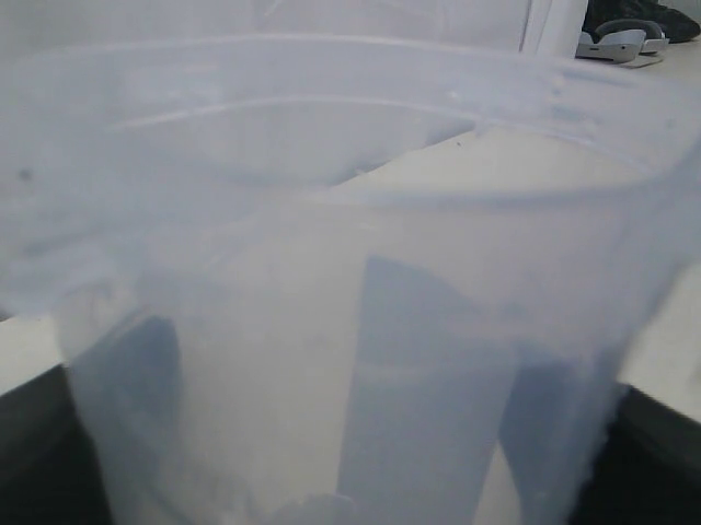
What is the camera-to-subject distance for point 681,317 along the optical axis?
30.4 cm

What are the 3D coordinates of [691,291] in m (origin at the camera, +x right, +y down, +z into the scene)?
(0.206, 0.032, 0.328)

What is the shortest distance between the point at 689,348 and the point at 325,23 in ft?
1.100

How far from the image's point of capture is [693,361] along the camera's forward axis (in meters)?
0.271

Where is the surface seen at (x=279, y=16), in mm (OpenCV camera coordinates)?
(-50, -162, 397)

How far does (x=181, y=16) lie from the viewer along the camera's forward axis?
0.342 m

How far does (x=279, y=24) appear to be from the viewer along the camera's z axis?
0.399 meters

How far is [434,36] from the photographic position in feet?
1.786

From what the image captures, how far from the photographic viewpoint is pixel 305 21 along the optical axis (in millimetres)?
415

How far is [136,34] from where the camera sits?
0.324 m

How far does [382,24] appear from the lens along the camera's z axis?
0.481 meters

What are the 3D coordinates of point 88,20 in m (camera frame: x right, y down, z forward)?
(-0.144, -0.121, 0.302)

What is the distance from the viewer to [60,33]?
293 mm
